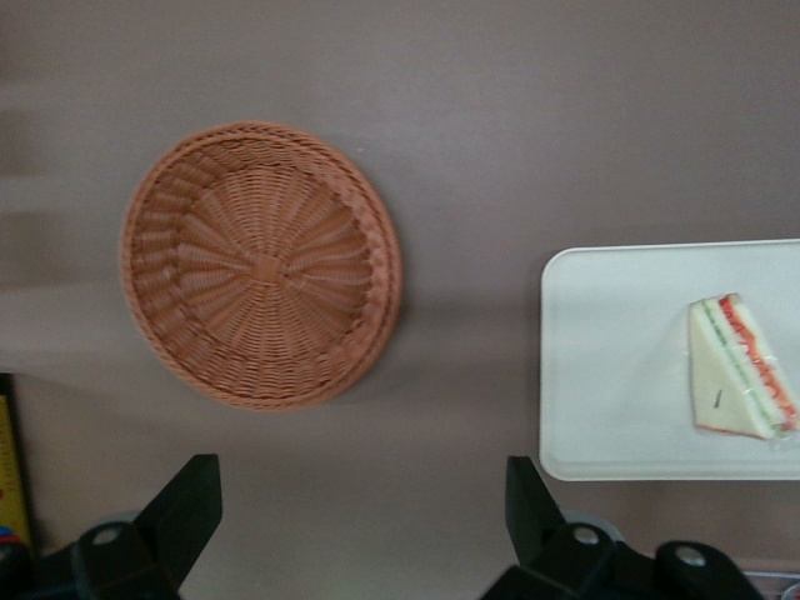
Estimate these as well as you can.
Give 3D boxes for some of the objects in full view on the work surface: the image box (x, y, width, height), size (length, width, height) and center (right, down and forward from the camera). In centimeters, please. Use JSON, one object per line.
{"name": "brown wicker basket", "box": [121, 122, 280, 289], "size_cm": [28.3, 28.0, 5.9], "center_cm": [-14.1, -3.0, 51.3]}

